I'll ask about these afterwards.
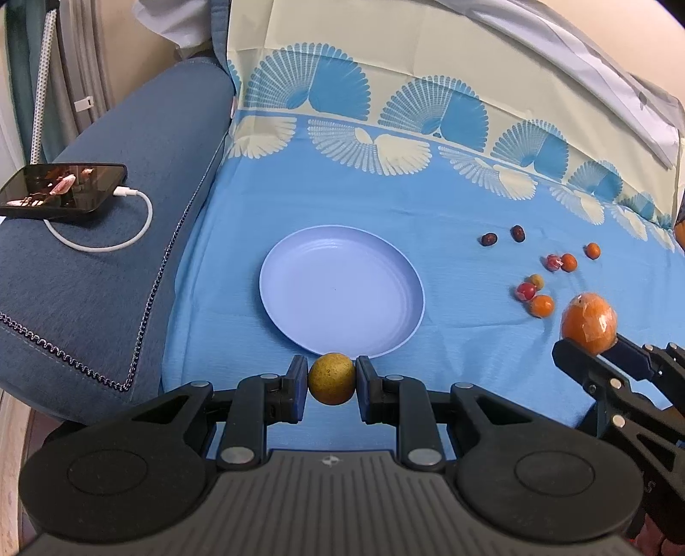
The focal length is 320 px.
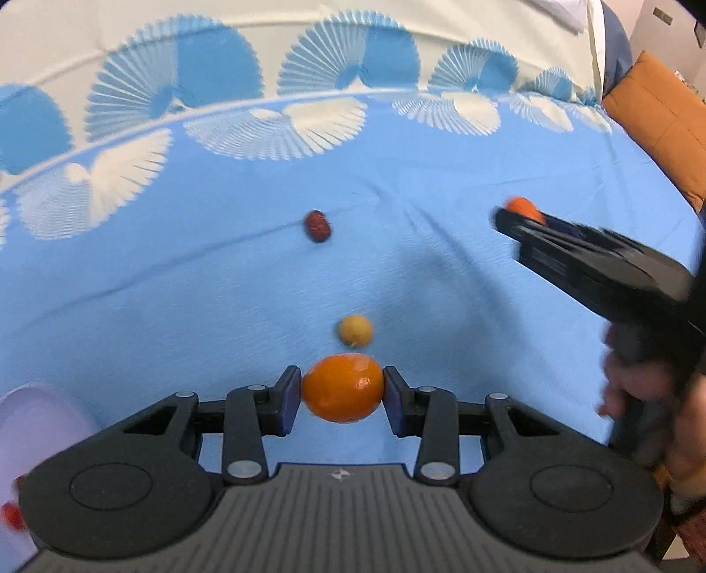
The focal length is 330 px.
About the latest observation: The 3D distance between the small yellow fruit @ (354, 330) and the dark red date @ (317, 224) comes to 4.6 in.
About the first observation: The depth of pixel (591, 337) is 5.2 in.
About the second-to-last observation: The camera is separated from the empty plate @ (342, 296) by 15.3 in.
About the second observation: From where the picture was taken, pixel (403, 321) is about 11.2 in away.
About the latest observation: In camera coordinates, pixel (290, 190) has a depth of 13.9 in.
